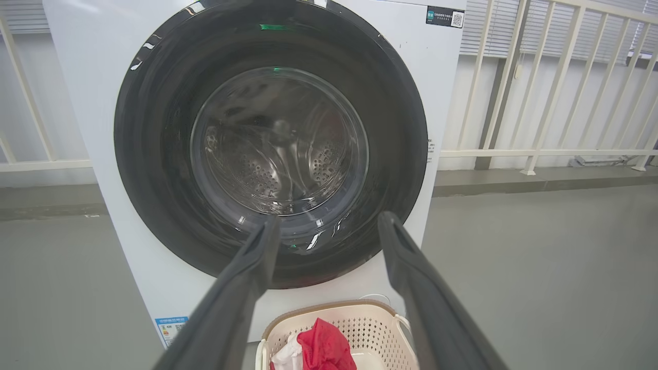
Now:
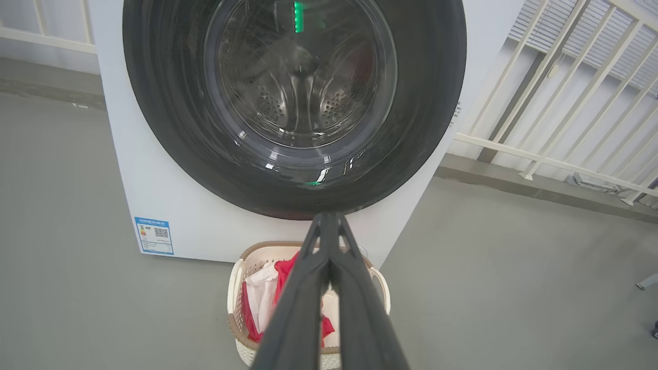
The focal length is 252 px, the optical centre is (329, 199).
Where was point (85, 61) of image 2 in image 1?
[91, 174]
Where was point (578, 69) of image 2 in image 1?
[541, 63]
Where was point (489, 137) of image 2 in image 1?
[479, 146]
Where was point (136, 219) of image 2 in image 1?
[157, 320]
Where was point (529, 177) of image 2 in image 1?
[531, 172]
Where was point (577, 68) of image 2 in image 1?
[539, 62]
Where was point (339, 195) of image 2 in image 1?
[343, 252]
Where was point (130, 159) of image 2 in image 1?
[141, 266]
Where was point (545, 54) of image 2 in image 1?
[505, 59]
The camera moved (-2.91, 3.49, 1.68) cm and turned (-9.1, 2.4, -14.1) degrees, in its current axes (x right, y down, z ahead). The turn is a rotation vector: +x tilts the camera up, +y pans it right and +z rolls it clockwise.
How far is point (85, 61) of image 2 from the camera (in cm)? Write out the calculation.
Same point in image 1: (91, 174)
Lens distortion: too large to triangulate
Depth: about 113.5 cm
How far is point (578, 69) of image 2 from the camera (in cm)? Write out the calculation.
Same point in image 1: (541, 63)
Lens distortion: too large to triangulate
Depth: about 137.9 cm
